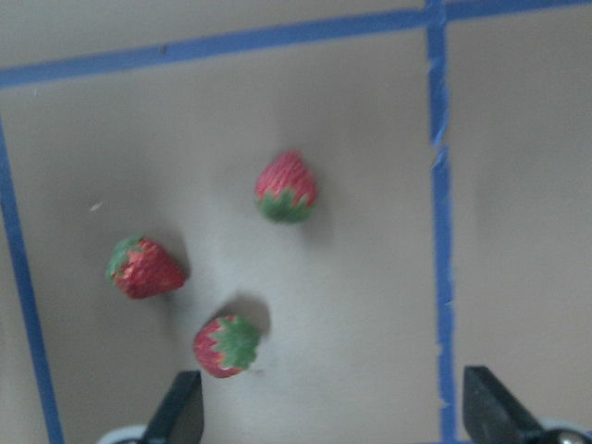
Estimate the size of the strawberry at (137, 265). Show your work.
Physical size ~ 3.6 cm
Edges: (115, 248), (169, 290)
Size in pixels = sqrt((169 - 115)**2 + (290 - 248)**2) = 68 px
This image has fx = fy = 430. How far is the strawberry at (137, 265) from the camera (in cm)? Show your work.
Depth = focal length * physical size / size in pixels = 430 * 3.6 / 68 = 22.8 cm
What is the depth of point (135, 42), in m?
0.222
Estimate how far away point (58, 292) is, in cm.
24.8
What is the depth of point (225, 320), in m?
0.226
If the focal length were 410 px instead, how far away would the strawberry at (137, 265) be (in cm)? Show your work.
Depth = focal length * physical size / size in pixels = 410 * 3.6 / 68 = 21.7 cm
